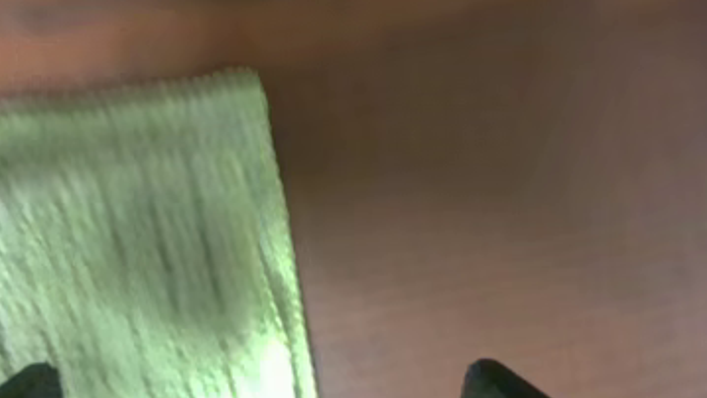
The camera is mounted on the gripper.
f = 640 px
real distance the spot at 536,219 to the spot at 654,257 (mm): 30
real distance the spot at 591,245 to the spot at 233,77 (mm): 91
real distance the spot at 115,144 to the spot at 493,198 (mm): 86
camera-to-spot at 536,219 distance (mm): 154
